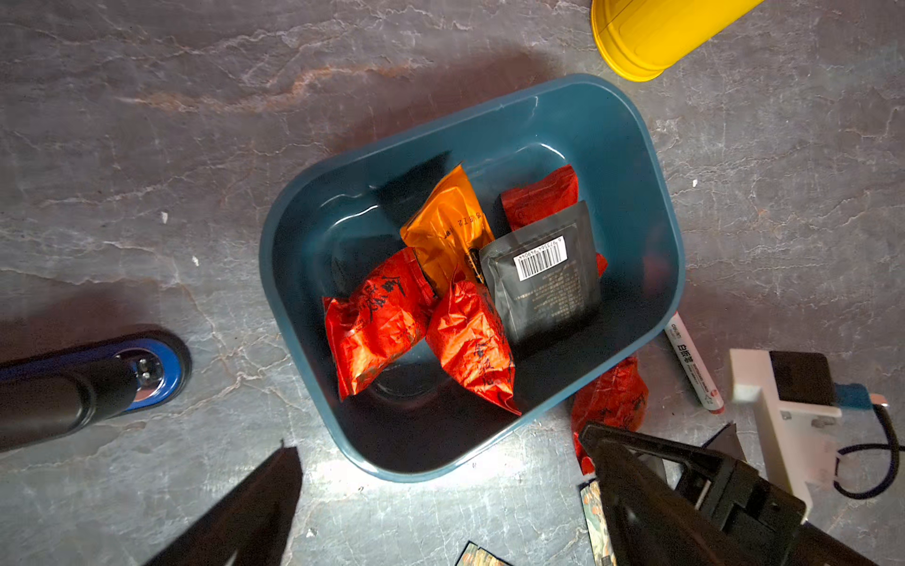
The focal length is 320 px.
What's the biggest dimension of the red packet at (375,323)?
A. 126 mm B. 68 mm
B
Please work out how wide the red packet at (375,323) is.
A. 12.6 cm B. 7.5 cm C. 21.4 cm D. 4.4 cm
D
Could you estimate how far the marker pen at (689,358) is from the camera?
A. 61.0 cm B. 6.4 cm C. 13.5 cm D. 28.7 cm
D
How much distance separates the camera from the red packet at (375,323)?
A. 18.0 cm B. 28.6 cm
A
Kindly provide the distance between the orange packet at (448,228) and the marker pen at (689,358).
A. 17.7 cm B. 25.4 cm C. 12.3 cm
B
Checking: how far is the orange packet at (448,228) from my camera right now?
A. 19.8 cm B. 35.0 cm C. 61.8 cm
A
